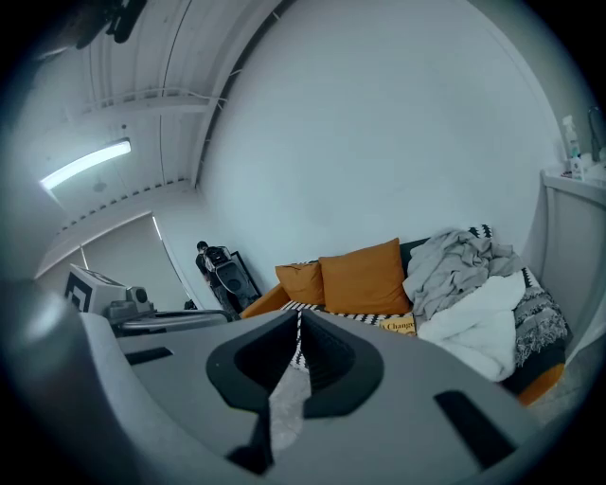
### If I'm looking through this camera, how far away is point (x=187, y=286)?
about 2.14m

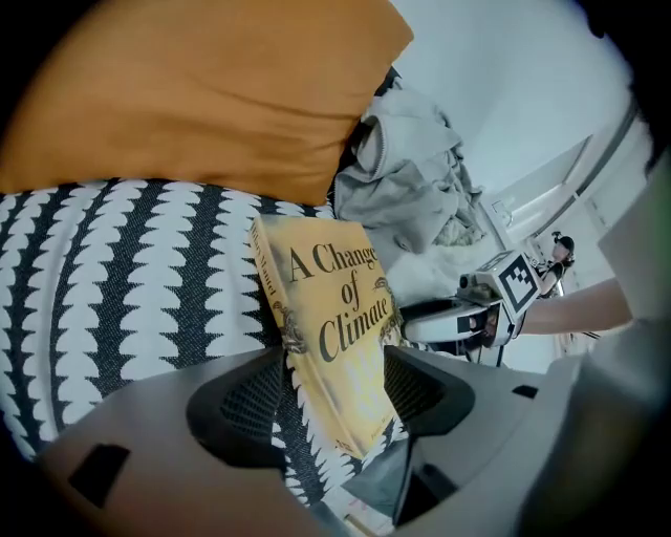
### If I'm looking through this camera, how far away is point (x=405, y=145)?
about 0.18m

